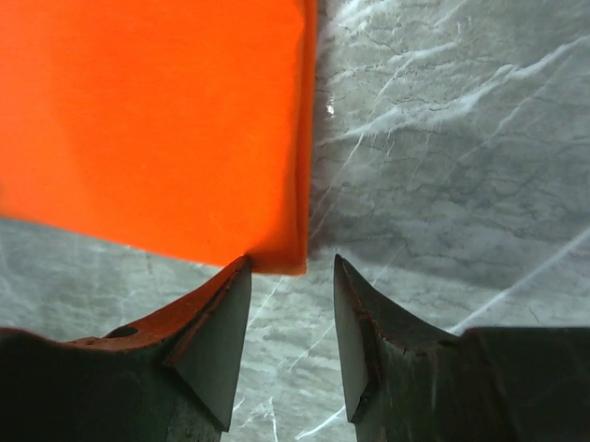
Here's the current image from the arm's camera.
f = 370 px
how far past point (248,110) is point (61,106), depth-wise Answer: 2.6 cm
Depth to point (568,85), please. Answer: 9.8 cm
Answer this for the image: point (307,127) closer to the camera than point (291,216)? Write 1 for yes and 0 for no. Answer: 1
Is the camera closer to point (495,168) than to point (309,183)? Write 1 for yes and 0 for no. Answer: 1
